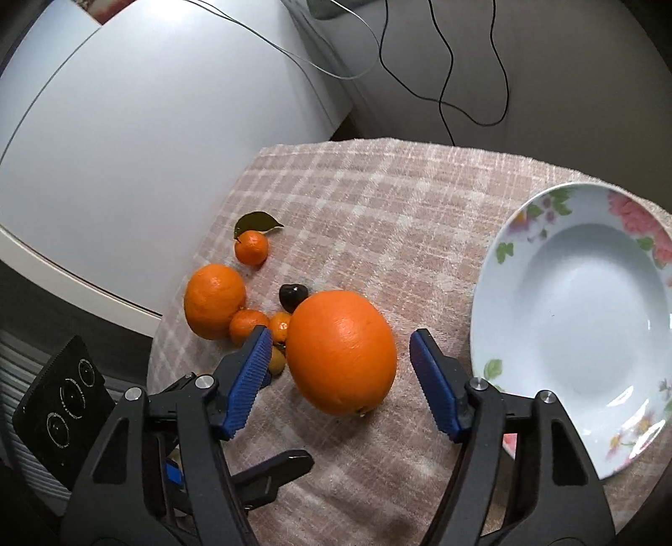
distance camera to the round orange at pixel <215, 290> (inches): 8
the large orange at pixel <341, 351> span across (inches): 2
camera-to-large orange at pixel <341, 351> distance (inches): 5
